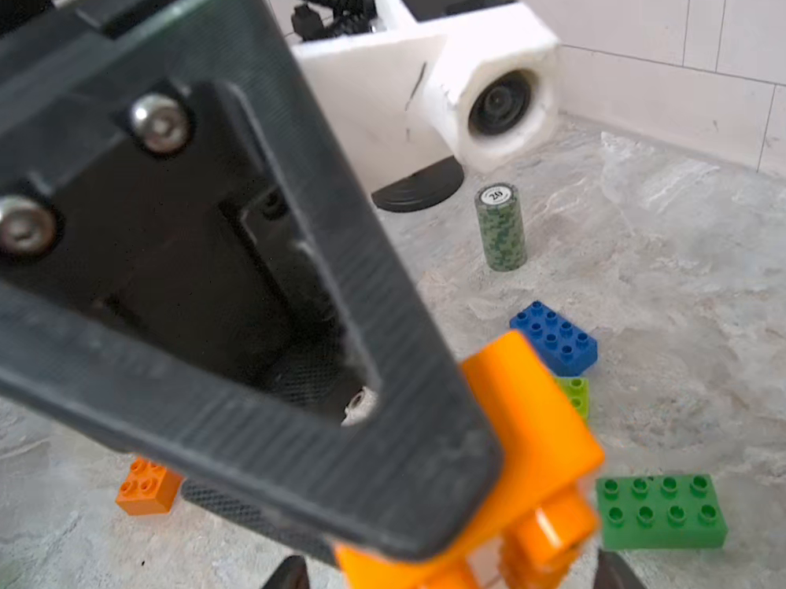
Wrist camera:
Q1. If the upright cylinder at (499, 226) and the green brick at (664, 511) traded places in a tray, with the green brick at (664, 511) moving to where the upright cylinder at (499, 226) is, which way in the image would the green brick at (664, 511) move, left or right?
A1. Left

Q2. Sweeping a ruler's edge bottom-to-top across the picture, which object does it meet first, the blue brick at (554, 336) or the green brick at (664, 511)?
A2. The green brick

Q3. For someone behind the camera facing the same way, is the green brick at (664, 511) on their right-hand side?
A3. Yes

